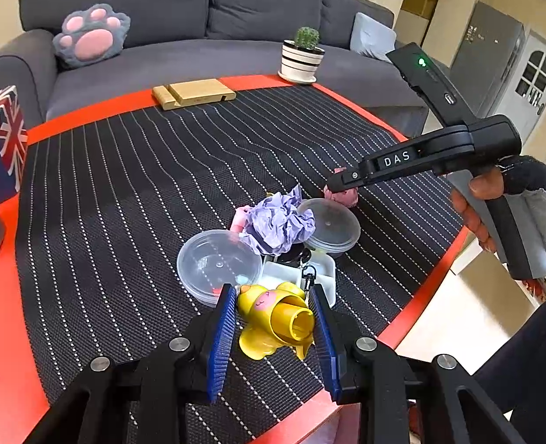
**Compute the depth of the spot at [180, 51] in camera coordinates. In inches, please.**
29.1 in.

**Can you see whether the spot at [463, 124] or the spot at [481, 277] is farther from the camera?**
The spot at [481, 277].

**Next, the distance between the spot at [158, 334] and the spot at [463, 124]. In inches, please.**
10.1 in.

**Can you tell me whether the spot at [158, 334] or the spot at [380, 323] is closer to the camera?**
The spot at [158, 334].

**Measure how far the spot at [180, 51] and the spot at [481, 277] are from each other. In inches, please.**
58.9 in.

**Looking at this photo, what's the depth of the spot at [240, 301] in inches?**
4.4 in.

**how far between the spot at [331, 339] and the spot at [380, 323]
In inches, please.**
5.7 in.

